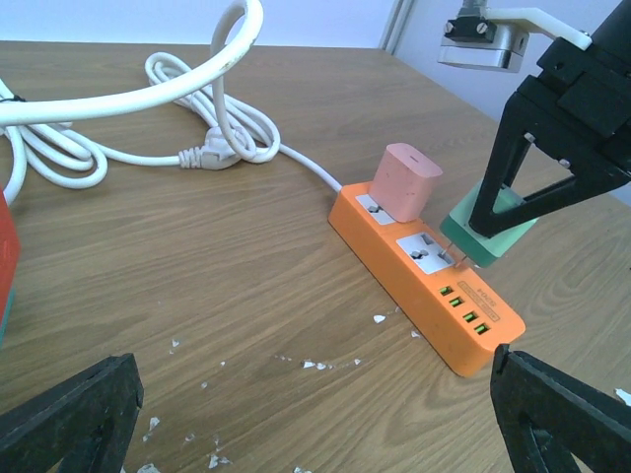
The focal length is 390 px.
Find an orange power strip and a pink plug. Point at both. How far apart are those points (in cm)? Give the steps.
Orange power strip: at (423, 271), depth ~ 25.6 cm
Pink plug: at (404, 182), depth ~ 27.1 cm
Difference in the image plane ~ 6.2 cm
Depth difference = 27.1 - 25.6 = 1.5 cm
Distance = sqrt(difference in the image plane**2 + depth difference**2) = sqrt(6.2**2 + 1.5**2) = 6.4 cm
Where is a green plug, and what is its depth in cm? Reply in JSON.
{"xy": [485, 248], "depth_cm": 23.9}
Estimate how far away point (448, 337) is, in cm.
24.0
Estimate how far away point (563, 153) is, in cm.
18.5
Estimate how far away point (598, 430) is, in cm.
6.5
